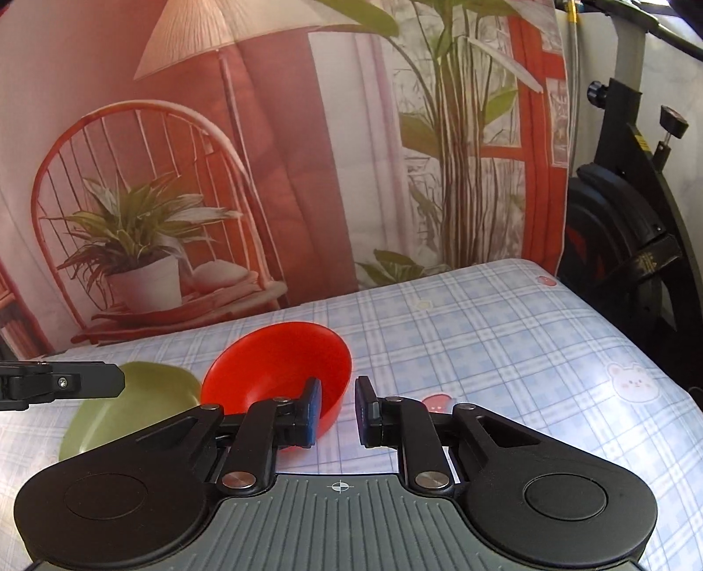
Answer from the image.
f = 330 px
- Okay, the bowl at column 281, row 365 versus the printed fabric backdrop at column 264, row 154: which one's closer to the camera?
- The bowl, by the look of it.
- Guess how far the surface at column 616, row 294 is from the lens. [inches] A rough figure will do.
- 18 inches, roughly.
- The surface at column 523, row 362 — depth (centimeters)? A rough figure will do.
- That's 25 centimeters.
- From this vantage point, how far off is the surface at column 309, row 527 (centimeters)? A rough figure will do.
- The surface at column 309, row 527 sits about 4 centimeters away.
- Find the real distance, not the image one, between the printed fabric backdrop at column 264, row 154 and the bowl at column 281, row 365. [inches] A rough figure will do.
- Somewhere around 11 inches.
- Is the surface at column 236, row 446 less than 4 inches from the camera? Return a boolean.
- true
